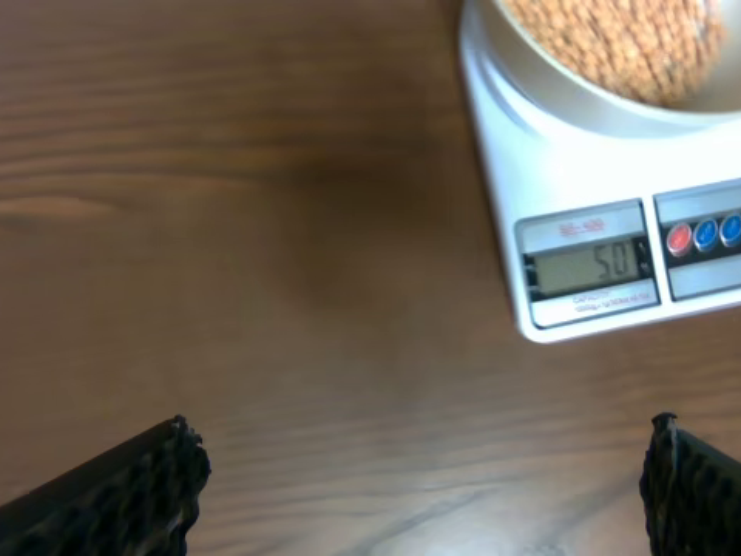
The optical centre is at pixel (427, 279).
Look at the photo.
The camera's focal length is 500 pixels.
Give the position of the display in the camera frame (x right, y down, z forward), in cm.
(8.3, -0.5, 25.0)
